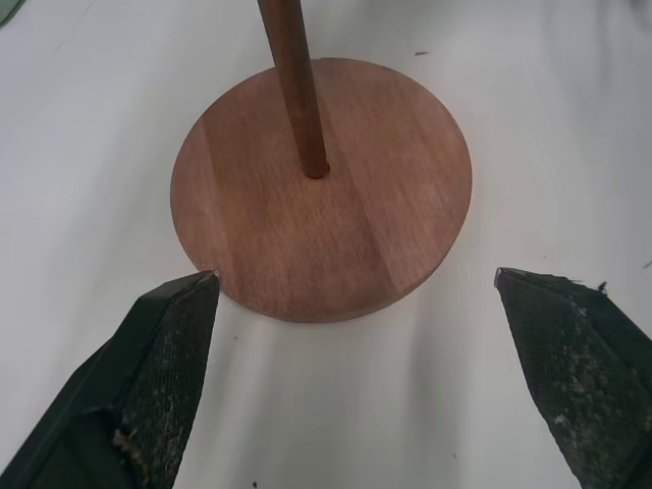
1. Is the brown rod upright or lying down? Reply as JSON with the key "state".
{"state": "upright"}
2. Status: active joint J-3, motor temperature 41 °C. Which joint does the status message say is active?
Joint J-3
3. Estimate the distance from the camera to the pole seen at (295, 83). In inches, please.
5.2 inches
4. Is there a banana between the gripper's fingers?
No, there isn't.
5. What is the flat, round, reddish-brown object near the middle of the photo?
It is a round wooden base.
